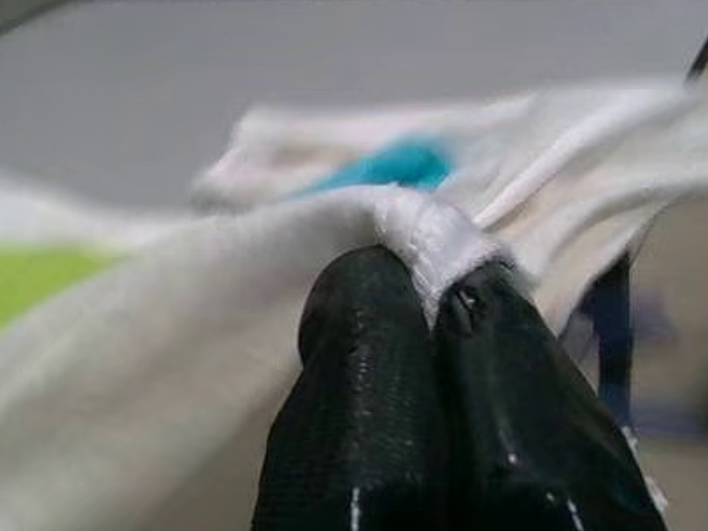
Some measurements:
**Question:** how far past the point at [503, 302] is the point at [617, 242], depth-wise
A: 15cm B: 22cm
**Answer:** A: 15cm

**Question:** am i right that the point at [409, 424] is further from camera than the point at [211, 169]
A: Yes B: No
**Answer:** B: No

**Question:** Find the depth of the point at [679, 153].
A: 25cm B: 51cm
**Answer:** A: 25cm

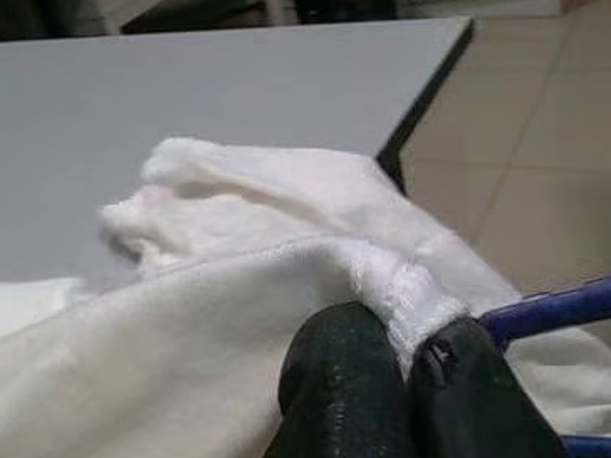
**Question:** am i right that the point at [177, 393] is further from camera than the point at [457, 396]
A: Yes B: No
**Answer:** A: Yes

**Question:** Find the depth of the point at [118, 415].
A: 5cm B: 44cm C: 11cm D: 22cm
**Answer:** C: 11cm

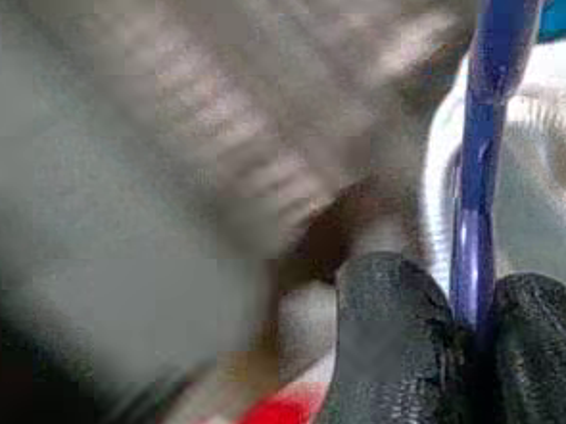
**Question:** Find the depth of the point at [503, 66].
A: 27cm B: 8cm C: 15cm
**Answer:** B: 8cm

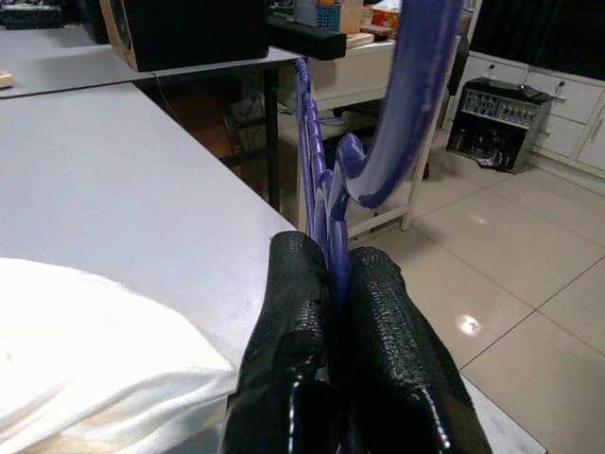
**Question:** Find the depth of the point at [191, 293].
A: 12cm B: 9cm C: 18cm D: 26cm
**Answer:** D: 26cm

